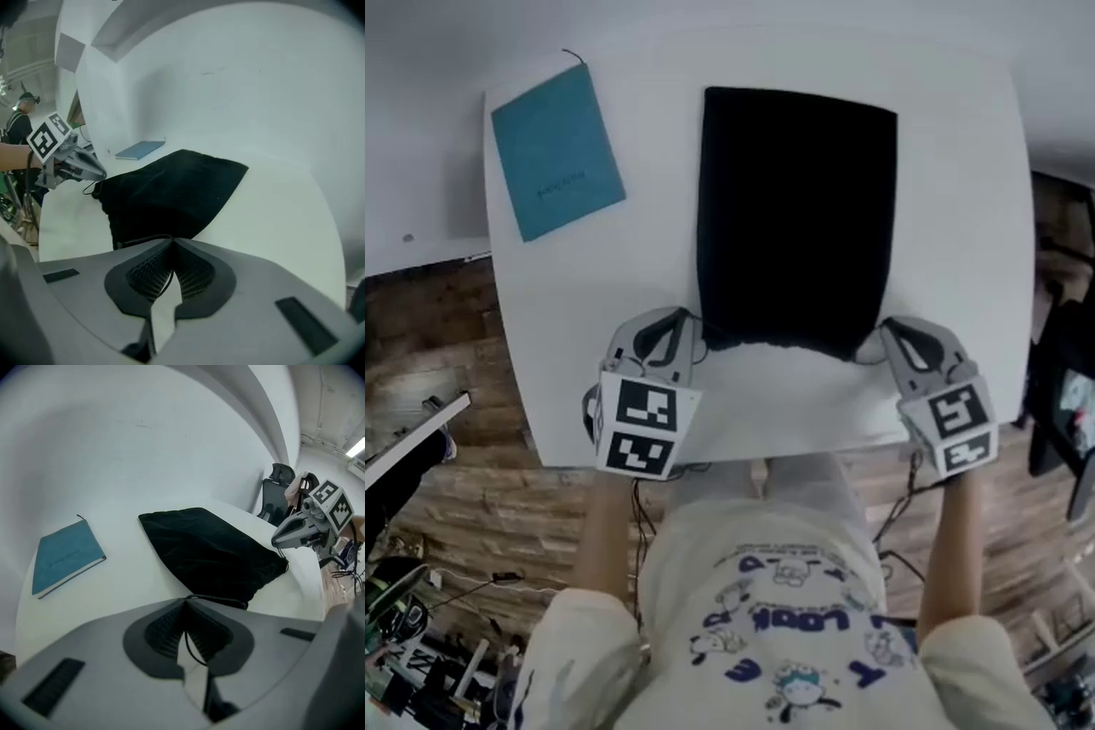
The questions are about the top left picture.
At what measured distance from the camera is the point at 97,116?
478mm

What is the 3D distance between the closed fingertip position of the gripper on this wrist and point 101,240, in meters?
0.155

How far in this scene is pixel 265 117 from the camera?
265 mm

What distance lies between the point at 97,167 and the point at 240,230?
1.089ft

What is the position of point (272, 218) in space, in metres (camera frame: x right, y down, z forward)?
(0.157, 0.062, 0.153)

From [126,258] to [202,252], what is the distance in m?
0.056

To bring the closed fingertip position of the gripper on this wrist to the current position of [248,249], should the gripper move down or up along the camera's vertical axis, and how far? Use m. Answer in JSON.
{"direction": "down", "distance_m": 0.038}

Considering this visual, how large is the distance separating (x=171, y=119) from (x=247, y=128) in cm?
33.0

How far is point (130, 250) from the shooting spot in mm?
73

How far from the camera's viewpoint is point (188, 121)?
428 millimetres

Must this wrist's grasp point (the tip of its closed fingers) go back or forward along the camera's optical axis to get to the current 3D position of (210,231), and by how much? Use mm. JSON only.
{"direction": "forward", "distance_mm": 54}

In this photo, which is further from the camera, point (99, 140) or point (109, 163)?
point (99, 140)

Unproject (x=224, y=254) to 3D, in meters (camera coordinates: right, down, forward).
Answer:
(0.032, 0.053, 0.070)

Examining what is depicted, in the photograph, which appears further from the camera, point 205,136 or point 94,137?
point 94,137

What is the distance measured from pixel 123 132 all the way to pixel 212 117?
58.2 cm

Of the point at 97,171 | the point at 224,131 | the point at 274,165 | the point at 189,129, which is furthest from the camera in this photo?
the point at 189,129

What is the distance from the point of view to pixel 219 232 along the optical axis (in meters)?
0.155

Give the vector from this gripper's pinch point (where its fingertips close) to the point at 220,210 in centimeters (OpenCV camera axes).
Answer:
(8.2, -0.2, 8.4)

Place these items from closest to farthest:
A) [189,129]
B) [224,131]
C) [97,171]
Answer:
1. [97,171]
2. [224,131]
3. [189,129]

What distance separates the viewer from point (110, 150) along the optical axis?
0.611m

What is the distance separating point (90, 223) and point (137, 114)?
2.102 ft

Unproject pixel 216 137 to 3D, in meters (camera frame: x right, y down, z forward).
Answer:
(0.134, -0.177, 0.398)

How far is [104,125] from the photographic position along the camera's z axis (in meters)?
0.526

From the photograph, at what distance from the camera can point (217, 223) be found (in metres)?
0.170

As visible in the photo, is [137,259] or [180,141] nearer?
[137,259]

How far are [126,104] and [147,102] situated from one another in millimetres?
213

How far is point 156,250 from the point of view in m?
0.077
